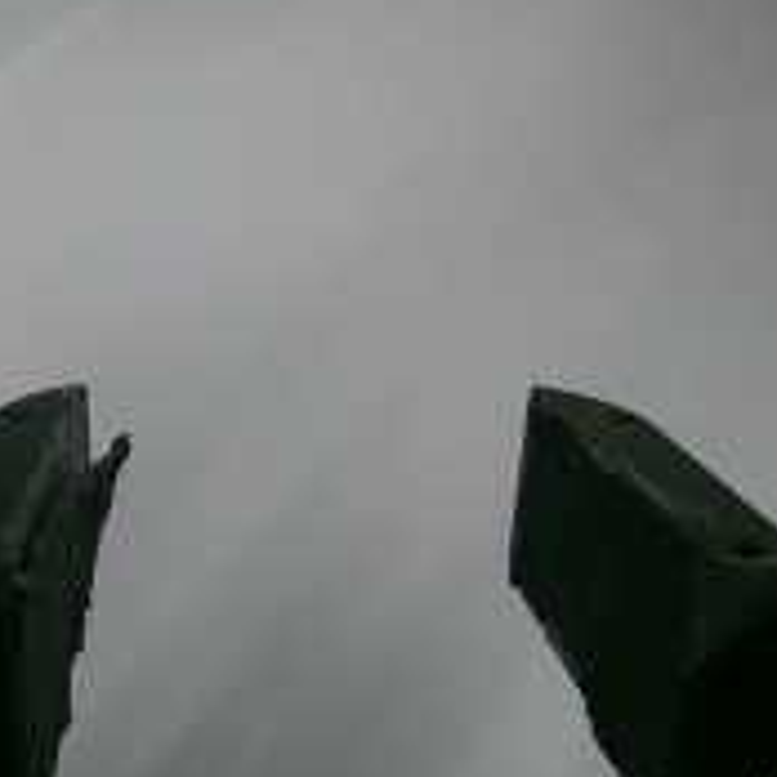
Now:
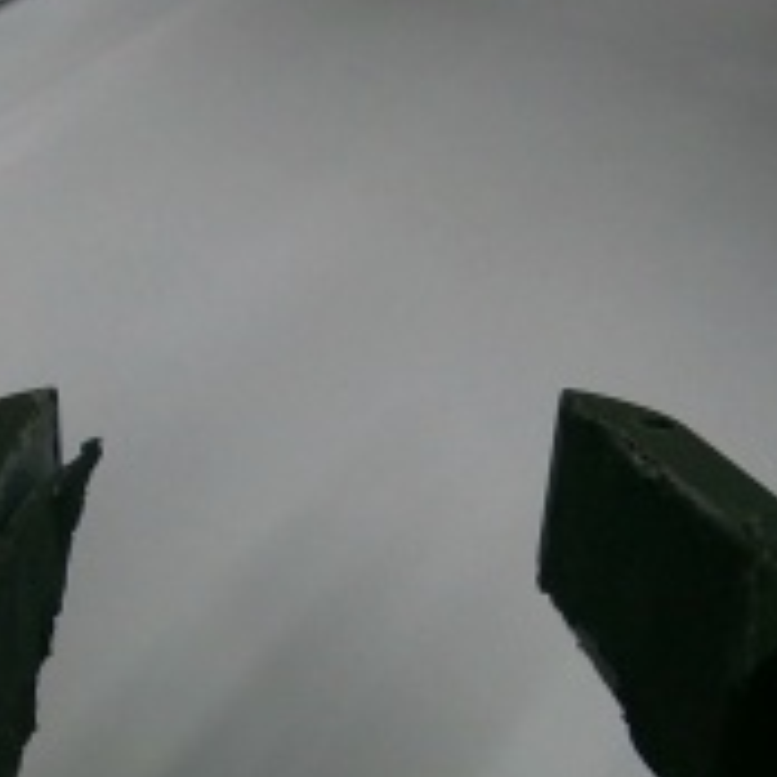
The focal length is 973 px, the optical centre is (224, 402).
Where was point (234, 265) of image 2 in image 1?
[134, 294]
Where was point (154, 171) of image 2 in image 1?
[46, 197]
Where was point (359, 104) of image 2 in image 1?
[261, 111]
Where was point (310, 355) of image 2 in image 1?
[216, 385]
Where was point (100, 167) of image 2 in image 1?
out of view
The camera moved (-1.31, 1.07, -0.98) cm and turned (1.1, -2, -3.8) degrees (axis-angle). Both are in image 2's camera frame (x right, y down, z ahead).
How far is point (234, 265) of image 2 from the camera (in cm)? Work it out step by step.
In image 1: (134, 294)
Lens distortion: small
With the camera's turn undone = (134, 294) rotated by (-1.1, 2, 3.8) degrees = (175, 309)
Shift in x = 175 − 234 = -59 px
Pixels from centre = 175 − 224 = -49 px
Depth = (focal length × move right − pixels from centre × move ahead) / shift = (973 × (-1.31) − (-49) × (-0.98)) / (-59) = (-1274.63 − 48.02) / (-59) = -1322.65 / (-59) = 22.4 cm
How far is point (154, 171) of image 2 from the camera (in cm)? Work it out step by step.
In image 1: (46, 197)
Lens distortion: small
With the camera's turn undone = (46, 197) rotated by (-1.1, 2, 3.8) degrees = (95, 207)
Shift in x = 95 − 154 = -59 px
Pixels from centre = 95 − 224 = -129 px
Depth = (focal length × move right − pixels from centre × move ahead) / shift = (973 × (-1.31) − (-129) × (-0.98)) / (-59) = (-1274.63 − 126.42) / (-59) = -1401.05 / (-59) = 23.7 cm
